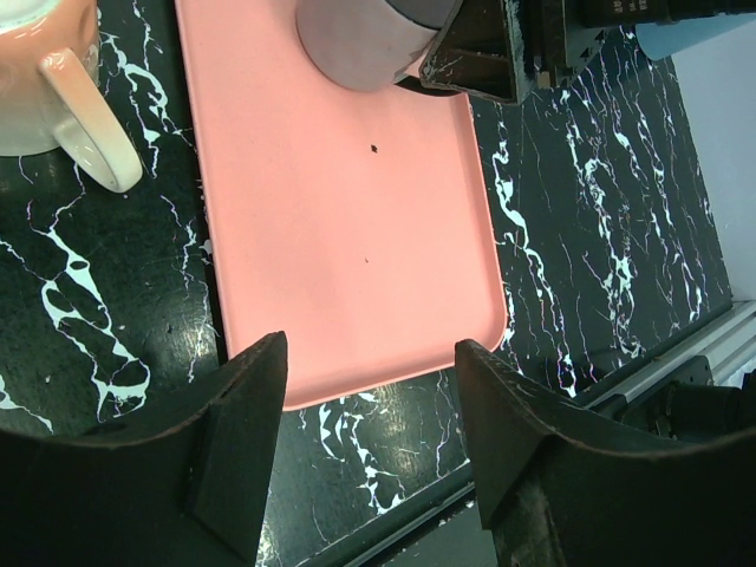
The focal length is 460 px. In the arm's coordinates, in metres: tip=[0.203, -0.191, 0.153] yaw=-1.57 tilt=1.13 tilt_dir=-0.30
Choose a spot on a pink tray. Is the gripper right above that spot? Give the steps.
Pink tray: pixel (352, 236)
Where the gripper would land: (245, 356)
Offset right in the image ≈ 0.067 m
Offset up in the image ≈ 0.083 m
Image right, in the arm's axes = (cos(yaw), sin(yaw)) = (cos(-1.57), sin(-1.57)) = (0.001, -1.000)
Image up, in the arm's axes = (-sin(yaw), cos(yaw)) = (1.000, 0.001)
Move = offset right · image right + offset up · image up = 0.067 · (0.001, -1.000) + 0.083 · (1.000, 0.001) = (0.083, -0.067) m
Target = tip + move = (0.203, -0.191) + (0.083, -0.067) = (0.286, -0.258) m
Length of the move = √(0.083² + (-0.067)²) = 0.107 m
Lined up (within 0.02 m)? 0.107 ≥ 0.02, so no
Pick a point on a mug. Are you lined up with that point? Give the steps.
Mug: pixel (363, 41)
Where the gripper would land: (245, 356)
Offset right in the image ≈ 0.044 m
Offset up in the image ≈ 0.191 m
Image right, in the arm's axes = (cos(yaw), sin(yaw)) = (cos(-1.57), sin(-1.57)) = (0.001, -1.000)
Image up, in the arm's axes = (-sin(yaw), cos(yaw)) = (1.000, 0.001)
Move = offset right · image right + offset up · image up = 0.044 · (0.001, -1.000) + 0.191 · (1.000, 0.001) = (0.191, -0.044) m
Target = tip + move = (0.203, -0.191) + (0.191, -0.044) = (0.394, -0.235) m
Length of the move = √(0.191² + (-0.044)²) = 0.196 m
Lined up (within 0.02 m)? 0.196 ≥ 0.02, so no
